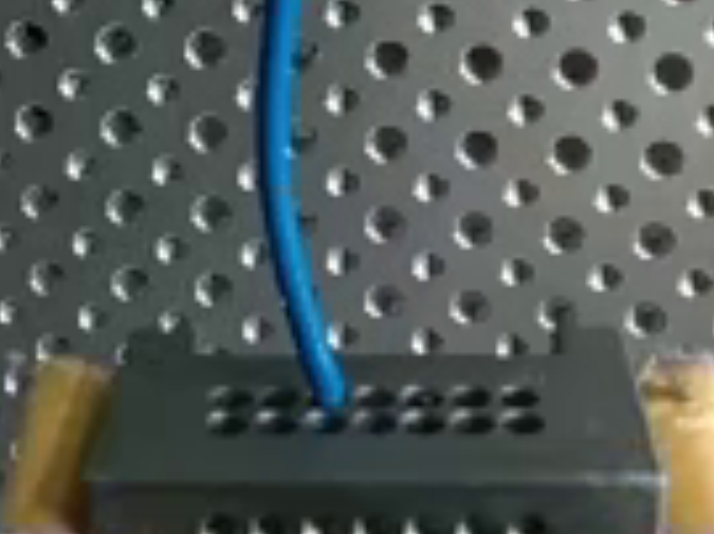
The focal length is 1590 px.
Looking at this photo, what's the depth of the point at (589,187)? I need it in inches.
13.7 in
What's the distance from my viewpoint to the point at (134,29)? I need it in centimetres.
34.1 cm
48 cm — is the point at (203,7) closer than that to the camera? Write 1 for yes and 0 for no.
1
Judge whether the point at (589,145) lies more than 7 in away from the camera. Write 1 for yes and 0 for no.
1
